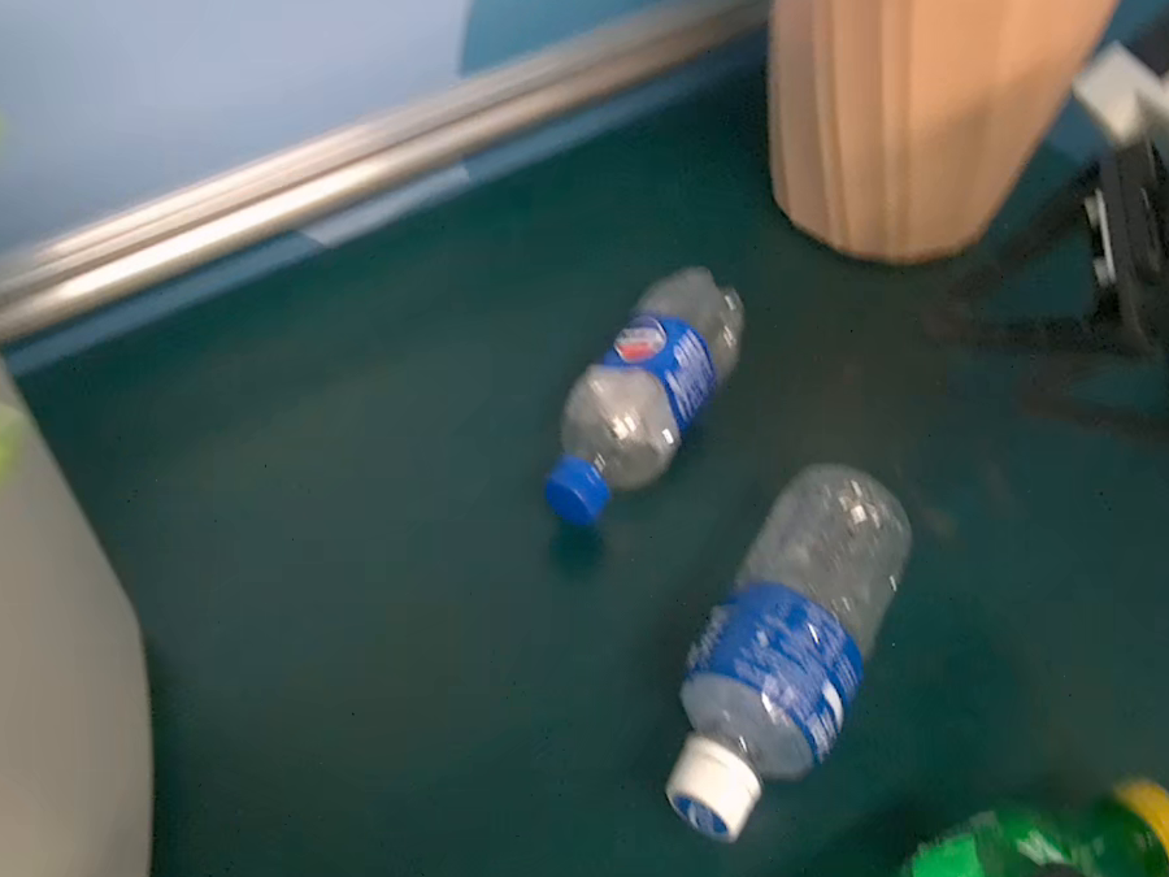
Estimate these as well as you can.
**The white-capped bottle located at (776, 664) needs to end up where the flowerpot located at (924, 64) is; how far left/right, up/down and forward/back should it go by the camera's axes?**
Right 106 millimetres, up 262 millimetres, forward 113 millimetres

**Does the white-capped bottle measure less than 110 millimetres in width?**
Yes

